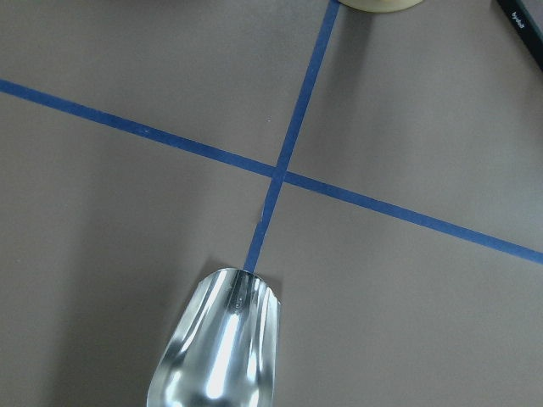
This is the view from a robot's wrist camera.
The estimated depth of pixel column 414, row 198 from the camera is 353 mm.
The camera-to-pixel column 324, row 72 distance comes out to 342 mm.
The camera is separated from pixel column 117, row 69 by 328 mm.
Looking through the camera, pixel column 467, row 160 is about 356 mm away.
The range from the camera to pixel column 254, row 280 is 337 mm.
